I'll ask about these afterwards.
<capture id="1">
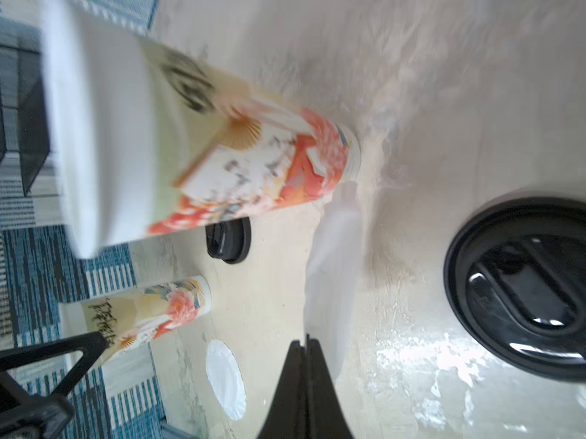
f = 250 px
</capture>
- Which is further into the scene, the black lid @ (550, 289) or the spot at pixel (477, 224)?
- From the camera's viewpoint, the farther of the black lid @ (550, 289) and the spot at pixel (477, 224) is the spot at pixel (477, 224).
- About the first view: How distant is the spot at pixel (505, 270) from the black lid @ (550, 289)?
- The distance of the black lid @ (550, 289) from the spot at pixel (505, 270) is about 18mm.
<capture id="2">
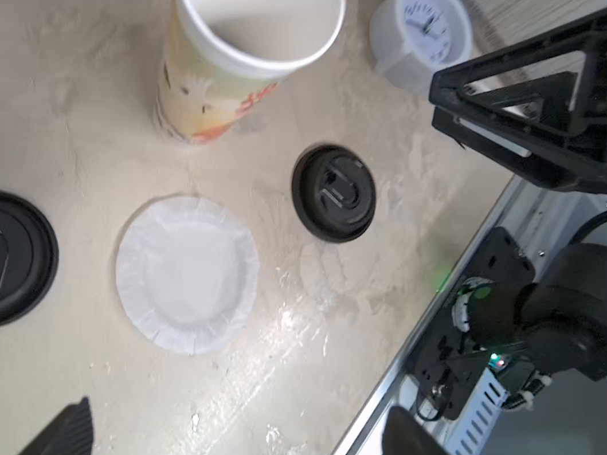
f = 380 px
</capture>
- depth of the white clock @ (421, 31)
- Relative to the camera, the white clock @ (421, 31) sits at a depth of 434mm.
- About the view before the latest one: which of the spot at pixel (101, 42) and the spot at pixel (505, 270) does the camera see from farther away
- As for the spot at pixel (101, 42) and the spot at pixel (505, 270), the farther away is the spot at pixel (505, 270).
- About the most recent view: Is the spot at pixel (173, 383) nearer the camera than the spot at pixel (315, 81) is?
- yes
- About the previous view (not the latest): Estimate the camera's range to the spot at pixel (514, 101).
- Seen from the camera, the spot at pixel (514, 101) lies at a depth of 129mm.
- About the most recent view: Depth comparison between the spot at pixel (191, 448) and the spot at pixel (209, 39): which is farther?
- Of the spot at pixel (191, 448) and the spot at pixel (209, 39), the camera is farther from the spot at pixel (191, 448).
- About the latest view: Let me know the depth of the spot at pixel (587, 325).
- The estimated depth of the spot at pixel (587, 325) from the camera is 311mm.
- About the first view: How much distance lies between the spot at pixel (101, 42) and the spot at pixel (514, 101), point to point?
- The Euclidean distance from the spot at pixel (101, 42) to the spot at pixel (514, 101) measures 186mm.
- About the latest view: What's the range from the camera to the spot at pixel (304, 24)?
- The spot at pixel (304, 24) sits 207mm from the camera.
